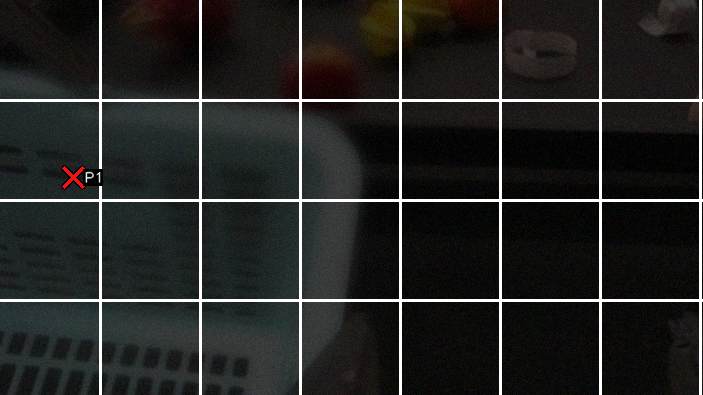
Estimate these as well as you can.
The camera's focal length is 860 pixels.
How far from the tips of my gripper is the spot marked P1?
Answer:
About 37.2 cm.
